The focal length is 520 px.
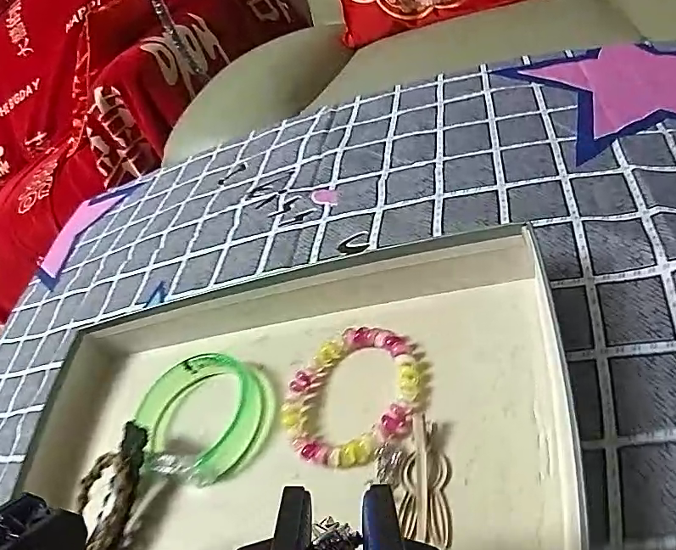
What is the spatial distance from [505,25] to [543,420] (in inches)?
28.90

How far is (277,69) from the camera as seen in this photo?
85.0 centimetres

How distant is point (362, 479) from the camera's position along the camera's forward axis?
203 mm

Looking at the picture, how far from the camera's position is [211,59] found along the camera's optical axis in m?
1.11

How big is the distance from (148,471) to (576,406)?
0.702ft

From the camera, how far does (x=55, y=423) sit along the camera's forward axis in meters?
0.28

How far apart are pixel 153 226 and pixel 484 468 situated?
0.37m

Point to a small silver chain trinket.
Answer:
(338, 547)

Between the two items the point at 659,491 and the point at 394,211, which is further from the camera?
the point at 394,211

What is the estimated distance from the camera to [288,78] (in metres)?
0.83

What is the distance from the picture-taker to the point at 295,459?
0.22m

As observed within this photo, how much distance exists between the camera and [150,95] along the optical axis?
0.91m

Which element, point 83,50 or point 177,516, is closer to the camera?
point 177,516

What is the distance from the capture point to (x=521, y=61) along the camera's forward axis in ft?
1.36

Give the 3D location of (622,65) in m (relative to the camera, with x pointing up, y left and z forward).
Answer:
(0.183, -0.229, 0.361)

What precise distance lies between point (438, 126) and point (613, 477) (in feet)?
0.94

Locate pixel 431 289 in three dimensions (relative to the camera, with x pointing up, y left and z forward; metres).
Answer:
(-0.006, -0.047, 0.259)
